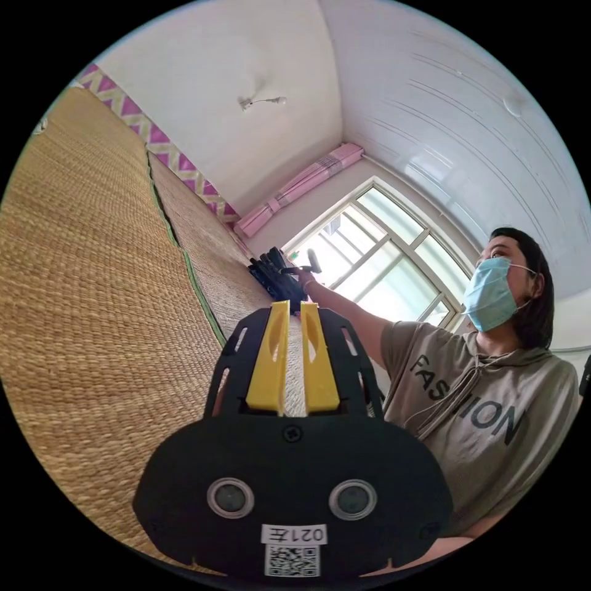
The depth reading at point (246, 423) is 4.8 cm.
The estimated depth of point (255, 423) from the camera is 4.9 cm.
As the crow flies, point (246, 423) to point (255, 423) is 0.3 cm.
